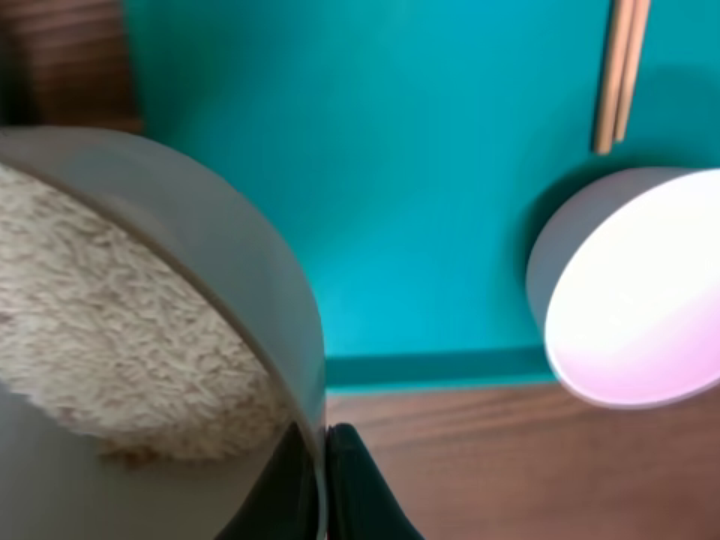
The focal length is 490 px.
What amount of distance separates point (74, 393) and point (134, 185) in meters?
0.089

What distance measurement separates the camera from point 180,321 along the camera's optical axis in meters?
0.128

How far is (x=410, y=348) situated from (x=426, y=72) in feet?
0.474

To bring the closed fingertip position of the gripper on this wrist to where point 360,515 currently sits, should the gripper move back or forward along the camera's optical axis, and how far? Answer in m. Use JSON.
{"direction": "back", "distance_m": 0.035}

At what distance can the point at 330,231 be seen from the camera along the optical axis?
0.782 ft

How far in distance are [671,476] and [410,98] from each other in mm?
336

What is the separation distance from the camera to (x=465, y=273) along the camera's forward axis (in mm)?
260

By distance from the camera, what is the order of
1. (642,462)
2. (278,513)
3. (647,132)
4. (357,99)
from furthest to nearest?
(642,462) > (647,132) > (357,99) > (278,513)

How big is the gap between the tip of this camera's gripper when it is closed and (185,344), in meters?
0.056

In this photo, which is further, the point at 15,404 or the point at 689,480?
the point at 689,480

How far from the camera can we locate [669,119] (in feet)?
0.777

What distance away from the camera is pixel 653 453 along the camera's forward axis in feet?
1.150

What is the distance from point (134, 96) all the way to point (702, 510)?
478 millimetres

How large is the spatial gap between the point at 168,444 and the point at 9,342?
53 mm

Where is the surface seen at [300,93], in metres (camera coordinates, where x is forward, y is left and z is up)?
(0.208, 0.026, 0.076)

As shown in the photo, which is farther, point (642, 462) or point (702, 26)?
point (642, 462)

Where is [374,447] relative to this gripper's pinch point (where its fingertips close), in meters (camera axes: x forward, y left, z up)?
(0.219, -0.017, -0.080)

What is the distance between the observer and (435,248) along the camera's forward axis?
251 millimetres

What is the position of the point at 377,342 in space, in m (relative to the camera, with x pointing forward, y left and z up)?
(0.272, -0.009, -0.040)

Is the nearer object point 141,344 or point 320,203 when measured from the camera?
point 141,344

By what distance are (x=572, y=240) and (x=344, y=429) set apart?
165 mm

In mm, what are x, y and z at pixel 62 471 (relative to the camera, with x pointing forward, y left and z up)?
(131, 85, -58)

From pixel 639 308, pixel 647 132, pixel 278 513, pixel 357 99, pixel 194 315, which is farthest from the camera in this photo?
pixel 639 308

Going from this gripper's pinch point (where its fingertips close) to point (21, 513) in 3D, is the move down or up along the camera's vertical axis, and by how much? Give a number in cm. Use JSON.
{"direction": "down", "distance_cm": 3.0}

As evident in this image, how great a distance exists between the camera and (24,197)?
0.112 metres

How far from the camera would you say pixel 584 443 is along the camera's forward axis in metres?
0.337

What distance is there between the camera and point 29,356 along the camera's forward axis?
0.424 ft
